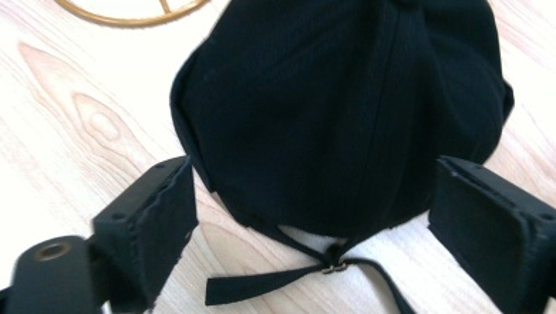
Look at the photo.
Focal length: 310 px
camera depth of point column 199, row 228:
19.9 cm
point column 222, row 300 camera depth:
18.8 cm
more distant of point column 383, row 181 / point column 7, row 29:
point column 7, row 29
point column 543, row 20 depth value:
24.4 cm
